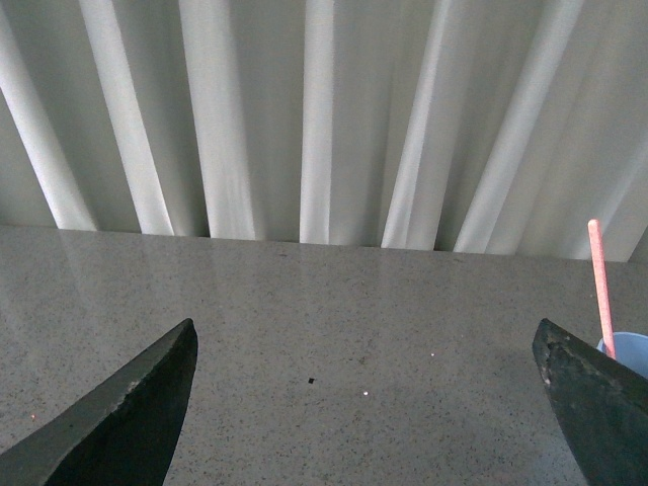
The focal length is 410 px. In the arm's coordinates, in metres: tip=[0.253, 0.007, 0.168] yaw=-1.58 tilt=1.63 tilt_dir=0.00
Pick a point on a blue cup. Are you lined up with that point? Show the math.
Blue cup: pixel (631, 344)
Where the gripper would land if lowered straight down: below the picture
Offset right in the picture ≈ 0.272 m
Offset up in the picture ≈ 0.201 m
Picture right, in the arm's axes = (cos(yaw), sin(yaw)) = (cos(-1.58), sin(-1.58)) = (-0.009, -1.000)
Picture up, in the arm's axes = (-sin(yaw), cos(yaw)) = (1.000, -0.009)
Move = offset right × picture right + offset up × picture up = 0.272 × (-0.009, -1.000) + 0.201 × (1.000, -0.009) = (0.199, -0.274) m
Target = tip + move = (0.253, 0.007) + (0.199, -0.274) = (0.452, -0.267) m
Length of the move = √(0.199² + (-0.274)²) = 0.339 m
Lined up (within 0.02 m)? 0.339 ≥ 0.02, so no
